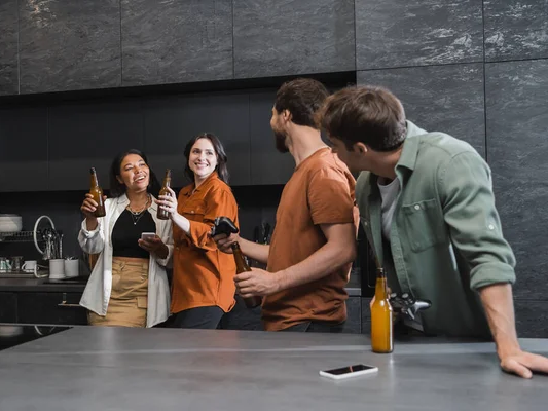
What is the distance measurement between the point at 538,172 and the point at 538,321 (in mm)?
708

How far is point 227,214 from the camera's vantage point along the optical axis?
103 inches

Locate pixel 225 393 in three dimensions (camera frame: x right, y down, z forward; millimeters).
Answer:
(-87, 339, 1074)

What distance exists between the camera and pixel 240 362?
4.24ft

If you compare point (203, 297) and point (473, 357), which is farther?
point (203, 297)

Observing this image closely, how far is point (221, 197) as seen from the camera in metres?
2.62

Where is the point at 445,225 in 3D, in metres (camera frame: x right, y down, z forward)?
(0.41, 0.05, 1.42)

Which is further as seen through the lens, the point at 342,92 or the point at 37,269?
the point at 37,269

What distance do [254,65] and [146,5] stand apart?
2.42ft

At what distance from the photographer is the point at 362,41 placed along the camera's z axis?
304 centimetres

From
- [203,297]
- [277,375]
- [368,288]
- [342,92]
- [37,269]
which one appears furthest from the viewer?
[37,269]

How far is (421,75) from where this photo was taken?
2.99 metres

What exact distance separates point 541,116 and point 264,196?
5.49 ft

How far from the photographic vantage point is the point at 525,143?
9.45 feet

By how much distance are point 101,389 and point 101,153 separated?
2767 millimetres

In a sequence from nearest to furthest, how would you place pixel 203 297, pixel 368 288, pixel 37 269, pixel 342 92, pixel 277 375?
pixel 277 375, pixel 342 92, pixel 203 297, pixel 368 288, pixel 37 269

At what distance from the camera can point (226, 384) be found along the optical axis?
1.12m

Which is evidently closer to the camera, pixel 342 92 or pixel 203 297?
pixel 342 92

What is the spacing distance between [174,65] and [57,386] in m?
2.51

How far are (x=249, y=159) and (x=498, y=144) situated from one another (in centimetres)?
136

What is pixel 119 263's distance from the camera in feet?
8.77

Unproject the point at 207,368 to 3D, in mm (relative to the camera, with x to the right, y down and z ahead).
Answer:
(-140, 341, 1246)

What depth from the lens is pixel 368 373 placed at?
3.87 feet
